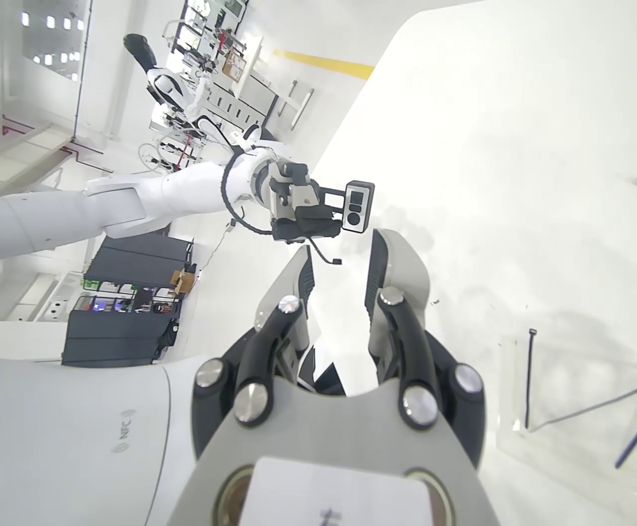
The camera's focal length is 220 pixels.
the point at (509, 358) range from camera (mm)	222
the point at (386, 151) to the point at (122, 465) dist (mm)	556
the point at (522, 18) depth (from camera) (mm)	299
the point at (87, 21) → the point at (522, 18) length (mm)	7269
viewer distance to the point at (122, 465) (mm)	229
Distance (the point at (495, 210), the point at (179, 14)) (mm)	7002
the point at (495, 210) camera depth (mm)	266
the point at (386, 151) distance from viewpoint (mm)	427
